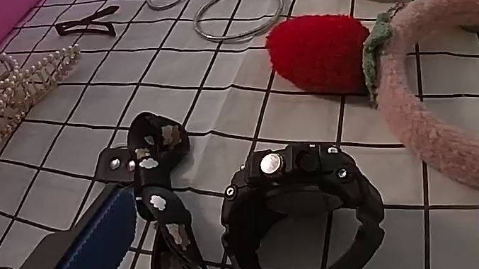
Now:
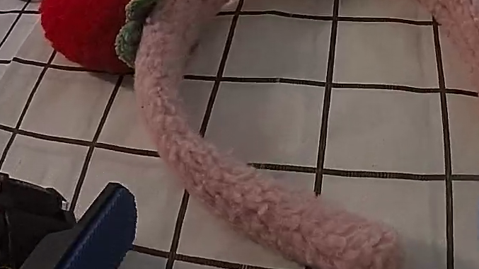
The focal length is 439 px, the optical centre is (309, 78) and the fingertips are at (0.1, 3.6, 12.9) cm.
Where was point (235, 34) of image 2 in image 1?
[421, 68]
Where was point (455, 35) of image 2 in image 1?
out of view
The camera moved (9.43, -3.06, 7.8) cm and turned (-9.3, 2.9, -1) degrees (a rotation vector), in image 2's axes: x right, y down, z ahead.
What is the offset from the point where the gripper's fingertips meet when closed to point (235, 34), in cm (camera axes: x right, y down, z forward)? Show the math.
Same point in image 1: (421, 68)
Lens distortion: small
Corrected for the turn = (421, 68) rotated by (9.3, -2.9, 1) degrees = (400, -2)
Shift in x = 400 − 235 = 165 px
Pixels from centre = 400 − 309 = 91 px
Depth = (focal length × move right − pixels from centre × move ahead) / shift = (439 × 9.43 − 91 × 7.8) / 165 = (4139.77 − 709.8) / 165 = 3429.97 / 165 = 20.8 cm
Right of the camera = (x − centre x) × depth / focal length = (235 − 309) × 20.8 / 439 = -3.5 cm
Down from the camera = (y − centre y) × depth / focal length = (34 − 78) × 20.8 / 439 = -2.1 cm
From the fingertips = (right, down, depth) − fingertips = (-3.5, -2.1, 20.8) − (0.1, 3.6, 12.9) = (-3.6, -5.7, 7.9) cm
Is that point where the fingertips would close? no
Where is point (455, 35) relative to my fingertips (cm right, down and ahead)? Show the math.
Same point in image 1: out of view, so can't triangulate
Depth by eye ≈ 18.2 cm
Right of the camera ≈ 6.3 cm
Down from the camera ≈ -1.8 cm
From the fingertips = (right, down, depth) − fingertips = (6.3, -1.8, 18.2) − (0.1, 3.6, 12.9) = (6.2, -5.4, 5.3) cm
Is that point where the fingertips would close? no
